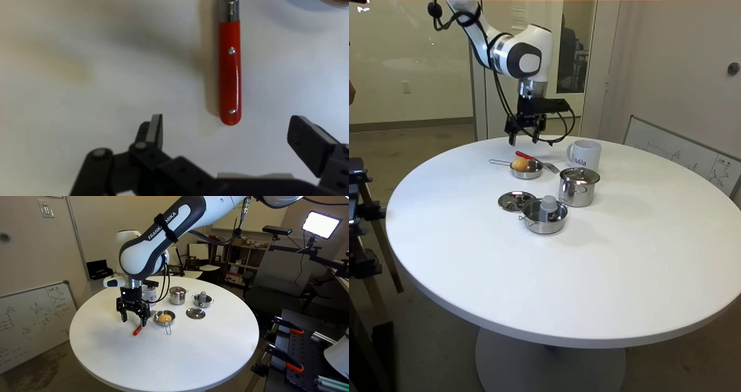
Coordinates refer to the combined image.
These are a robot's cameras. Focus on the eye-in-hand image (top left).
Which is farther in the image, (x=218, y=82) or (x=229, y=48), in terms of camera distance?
(x=218, y=82)

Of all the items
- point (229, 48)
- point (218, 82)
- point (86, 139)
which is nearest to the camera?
point (229, 48)

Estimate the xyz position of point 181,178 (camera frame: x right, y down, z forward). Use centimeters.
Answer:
(0.3, 3.0, 8.7)

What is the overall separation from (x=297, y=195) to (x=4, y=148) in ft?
0.771

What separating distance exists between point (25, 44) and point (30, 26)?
0.59 inches

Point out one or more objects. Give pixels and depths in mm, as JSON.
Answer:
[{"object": "fork", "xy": [231, 75], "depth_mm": 172}]

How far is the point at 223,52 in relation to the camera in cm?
16.6

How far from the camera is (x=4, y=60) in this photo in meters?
0.180

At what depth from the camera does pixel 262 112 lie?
20.2 centimetres

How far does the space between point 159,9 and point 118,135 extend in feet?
0.370

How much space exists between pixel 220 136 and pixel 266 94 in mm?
55

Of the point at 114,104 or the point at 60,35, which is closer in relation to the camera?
the point at 60,35

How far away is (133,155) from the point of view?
0.359ft

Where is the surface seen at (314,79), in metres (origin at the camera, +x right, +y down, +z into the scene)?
(0.118, -0.016, 0.191)

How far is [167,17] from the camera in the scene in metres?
0.169

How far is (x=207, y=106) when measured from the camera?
0.199m

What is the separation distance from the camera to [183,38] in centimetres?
17.5

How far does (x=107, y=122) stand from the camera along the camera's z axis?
20.3 centimetres
